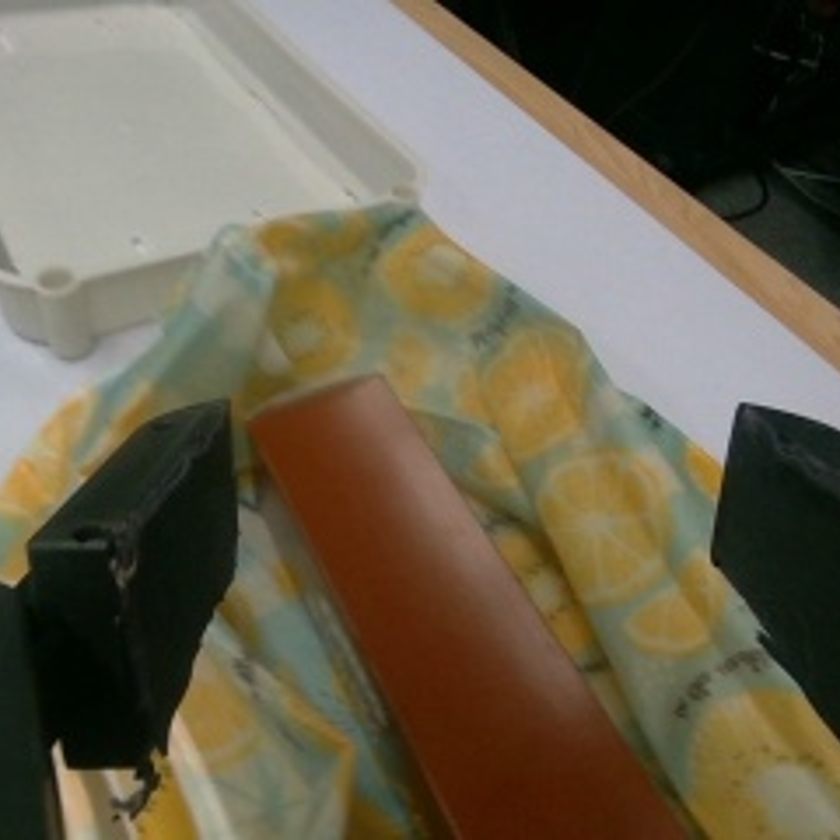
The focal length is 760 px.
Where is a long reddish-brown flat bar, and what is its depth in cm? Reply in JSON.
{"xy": [446, 614], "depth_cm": 20.3}
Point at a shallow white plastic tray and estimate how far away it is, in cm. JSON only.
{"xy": [40, 278], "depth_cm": 28.8}
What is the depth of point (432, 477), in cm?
23.1
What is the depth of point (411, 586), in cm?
20.7
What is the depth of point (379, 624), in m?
0.199
